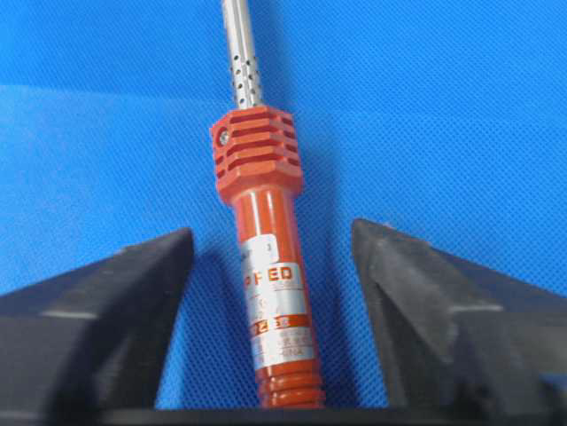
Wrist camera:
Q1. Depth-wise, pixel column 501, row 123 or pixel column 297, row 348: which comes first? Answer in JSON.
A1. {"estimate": "pixel column 297, row 348"}

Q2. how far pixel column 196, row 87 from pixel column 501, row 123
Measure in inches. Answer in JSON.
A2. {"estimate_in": 3.8}

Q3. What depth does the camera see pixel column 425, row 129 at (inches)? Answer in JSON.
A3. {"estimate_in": 6.8}

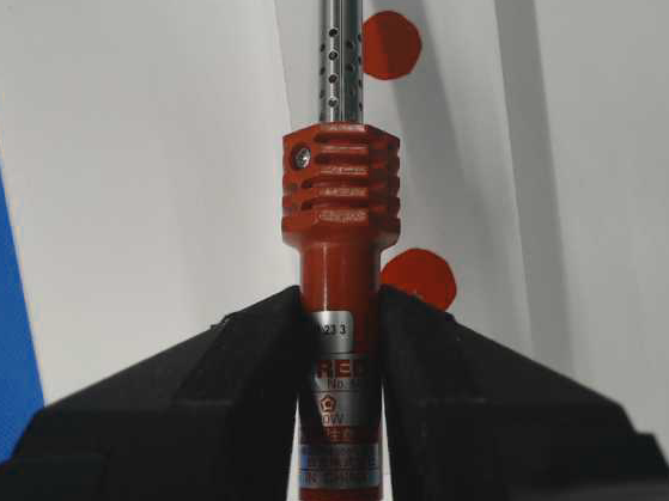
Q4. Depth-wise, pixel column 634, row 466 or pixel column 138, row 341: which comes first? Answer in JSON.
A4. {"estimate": "pixel column 634, row 466"}

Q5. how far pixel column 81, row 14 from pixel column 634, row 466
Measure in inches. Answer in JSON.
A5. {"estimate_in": 7.9}

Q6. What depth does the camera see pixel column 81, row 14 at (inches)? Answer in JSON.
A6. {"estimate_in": 8.8}

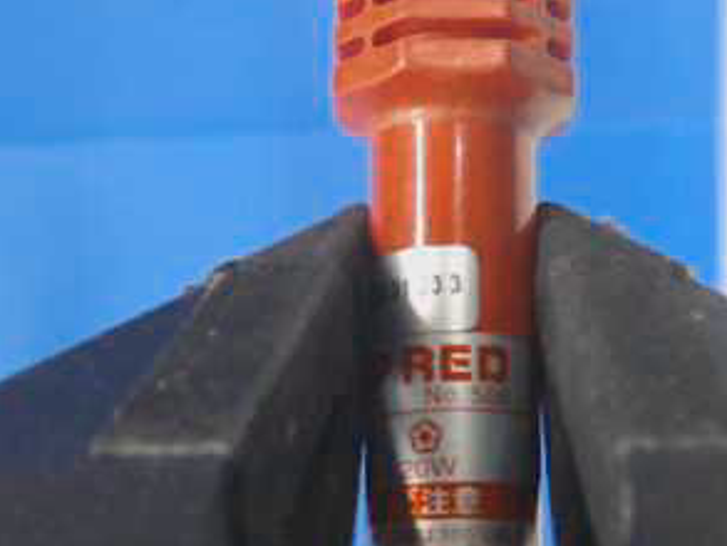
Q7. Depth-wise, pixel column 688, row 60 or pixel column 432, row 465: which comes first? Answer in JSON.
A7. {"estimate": "pixel column 432, row 465"}

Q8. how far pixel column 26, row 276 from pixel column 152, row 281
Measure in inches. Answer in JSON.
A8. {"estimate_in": 0.9}

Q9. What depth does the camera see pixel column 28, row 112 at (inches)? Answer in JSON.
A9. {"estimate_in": 10.9}

